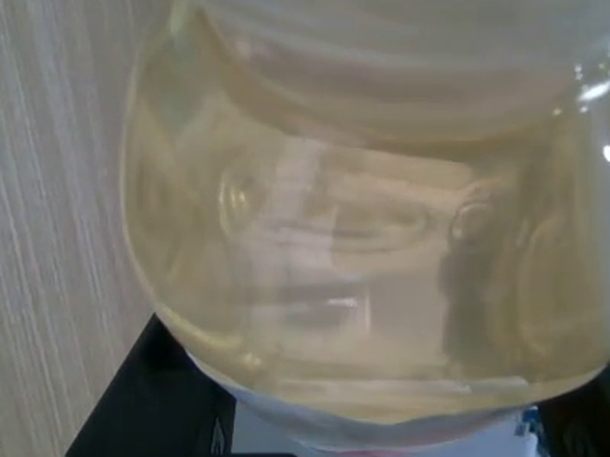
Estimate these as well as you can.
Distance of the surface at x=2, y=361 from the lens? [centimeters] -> About 32.3 cm.
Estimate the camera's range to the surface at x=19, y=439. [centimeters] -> About 32.9 cm.
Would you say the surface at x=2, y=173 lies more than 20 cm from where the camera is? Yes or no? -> Yes.
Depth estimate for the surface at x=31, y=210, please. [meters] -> About 0.346 m.
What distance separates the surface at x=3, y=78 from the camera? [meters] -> About 0.338 m.
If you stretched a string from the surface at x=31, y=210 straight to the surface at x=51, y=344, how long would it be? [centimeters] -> About 9.4 cm.
